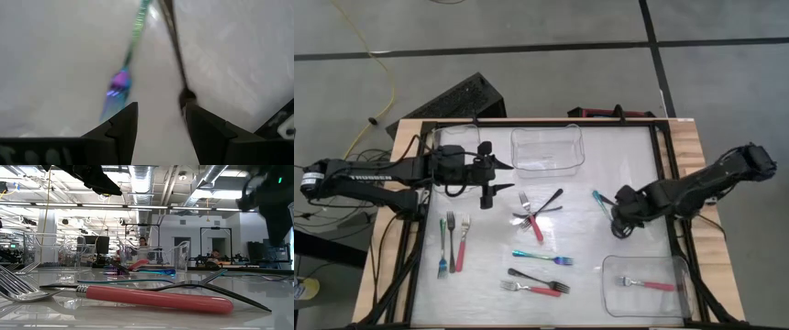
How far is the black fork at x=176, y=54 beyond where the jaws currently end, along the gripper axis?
~8.2 cm
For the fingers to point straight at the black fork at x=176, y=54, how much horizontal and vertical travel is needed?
Right 2.2 cm and up 2.5 cm
